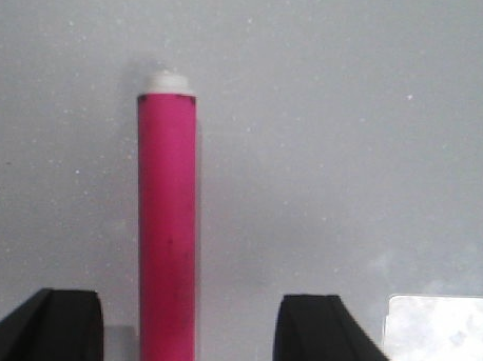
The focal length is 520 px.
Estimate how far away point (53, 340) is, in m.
0.094
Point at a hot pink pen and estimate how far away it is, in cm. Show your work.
Pixel: (167, 111)
Edge pixels: (140, 258), (194, 258)
Apparent span = 194 − 140 = 54 px
Actual span ≈ 1.4 cm
Distance = focal length × actual span ÷ apparent span = 520 × 1.4 ÷ 54 = 13.5 cm
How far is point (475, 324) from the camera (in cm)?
14.0
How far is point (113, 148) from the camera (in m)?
0.141
